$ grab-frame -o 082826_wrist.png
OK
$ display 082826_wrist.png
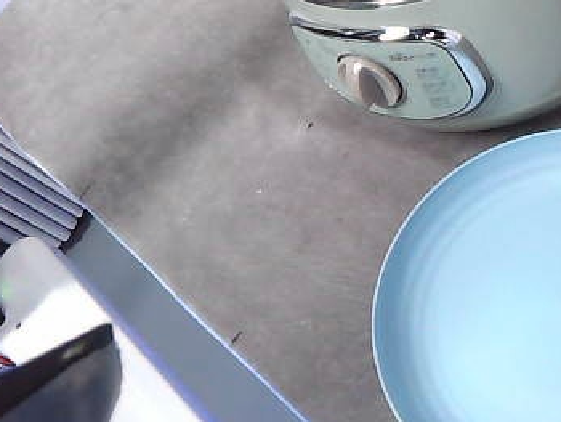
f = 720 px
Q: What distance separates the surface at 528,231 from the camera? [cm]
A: ~39.1 cm
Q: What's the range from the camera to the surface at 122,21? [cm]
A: ~71.0 cm
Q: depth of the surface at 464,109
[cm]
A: ~38.8 cm
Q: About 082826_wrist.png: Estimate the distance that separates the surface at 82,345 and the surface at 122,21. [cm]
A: ~63.3 cm
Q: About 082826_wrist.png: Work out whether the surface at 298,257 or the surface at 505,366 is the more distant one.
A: the surface at 298,257
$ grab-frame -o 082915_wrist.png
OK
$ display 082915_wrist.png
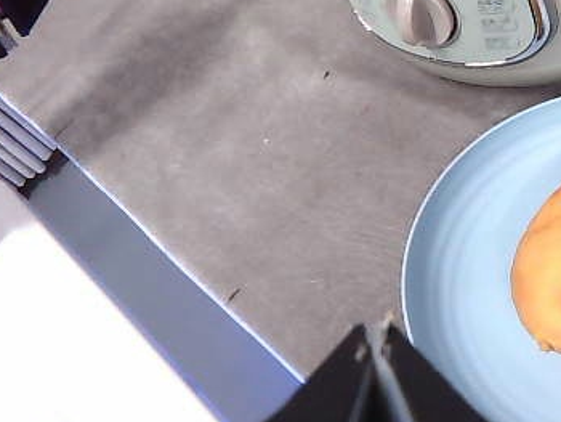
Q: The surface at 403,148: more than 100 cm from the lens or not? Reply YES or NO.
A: NO
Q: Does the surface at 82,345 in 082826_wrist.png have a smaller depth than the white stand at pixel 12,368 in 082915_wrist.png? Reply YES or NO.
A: YES
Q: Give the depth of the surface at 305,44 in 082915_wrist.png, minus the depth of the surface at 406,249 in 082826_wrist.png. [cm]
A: 8.7 cm
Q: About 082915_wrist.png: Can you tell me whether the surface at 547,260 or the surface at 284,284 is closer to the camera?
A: the surface at 547,260
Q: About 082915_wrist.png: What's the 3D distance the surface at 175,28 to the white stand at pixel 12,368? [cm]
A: ~26.8 cm
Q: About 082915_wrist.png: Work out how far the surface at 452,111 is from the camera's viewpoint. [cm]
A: ~41.9 cm
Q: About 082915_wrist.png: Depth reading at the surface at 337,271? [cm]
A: ~40.0 cm
